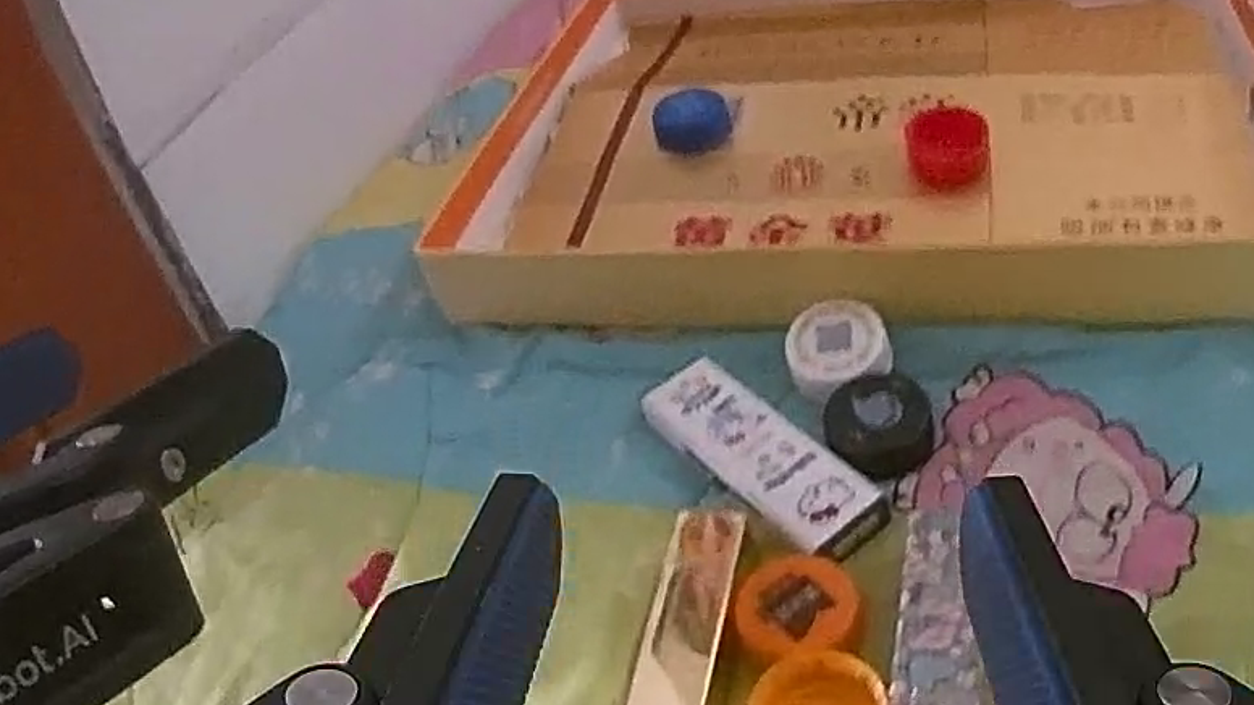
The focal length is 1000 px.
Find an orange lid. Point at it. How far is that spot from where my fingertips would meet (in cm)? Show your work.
Where the fingertips would meet: pixel (773, 513), depth ≈ 12.9 cm
Orange lid: pixel (799, 602), depth ≈ 22.1 cm
Forward = object depth − fingertip depth = 22.1 − 12.9 = 9.2 cm
Right of the fingertips ≈ 0.7 cm
Down from the fingertips ≈ 4.8 cm
Distance = √(forward² + right² + down²) = √(9.2² + 0.7² + 4.8²) = 10.4 cm
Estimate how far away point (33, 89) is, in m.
0.266
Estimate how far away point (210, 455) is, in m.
0.139
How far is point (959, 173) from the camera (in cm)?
34.7
